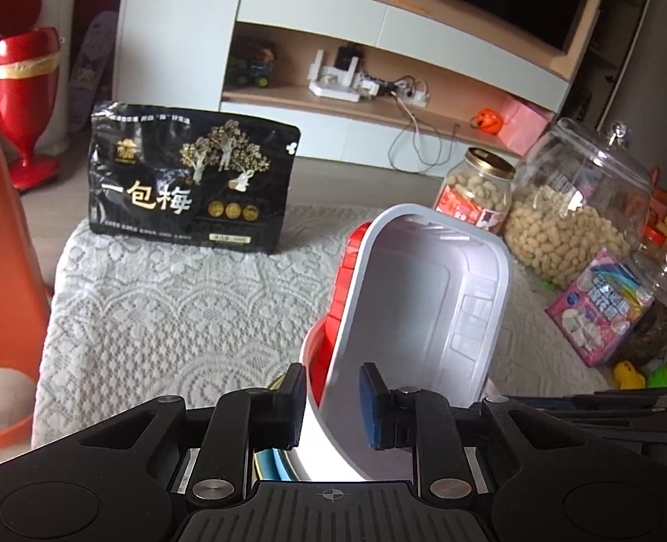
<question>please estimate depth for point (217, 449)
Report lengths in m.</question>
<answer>0.072 metres</answer>
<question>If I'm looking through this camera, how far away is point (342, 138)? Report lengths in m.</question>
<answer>1.747 metres</answer>
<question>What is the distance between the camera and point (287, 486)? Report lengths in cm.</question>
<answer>6.1 centimetres</answer>
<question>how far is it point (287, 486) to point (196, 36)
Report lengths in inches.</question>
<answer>63.2 inches</answer>
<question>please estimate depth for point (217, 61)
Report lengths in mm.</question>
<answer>1360 millimetres</answer>
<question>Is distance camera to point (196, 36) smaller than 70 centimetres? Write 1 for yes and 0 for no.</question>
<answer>0</answer>
